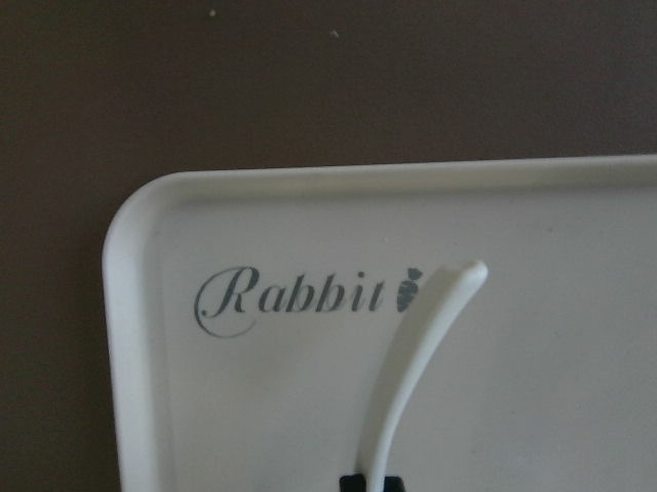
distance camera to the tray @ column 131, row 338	18.2 centimeters
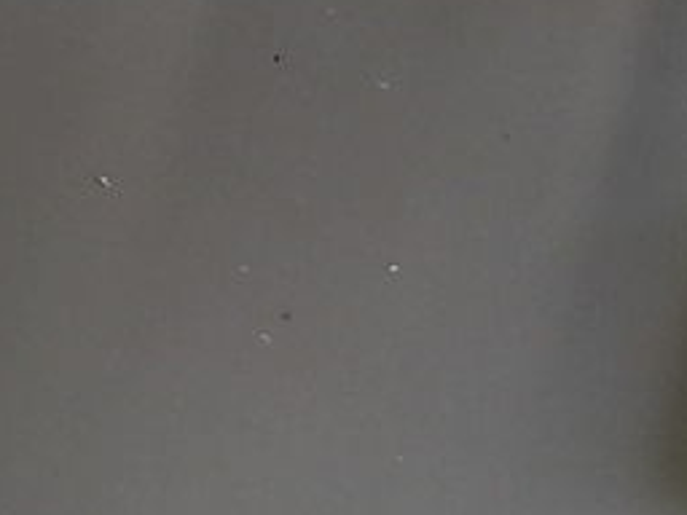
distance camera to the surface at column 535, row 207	36.9 centimeters
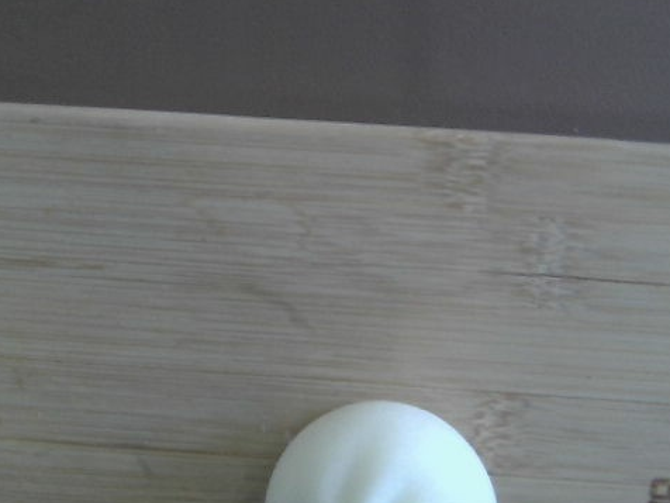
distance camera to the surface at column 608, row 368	16.4 centimeters
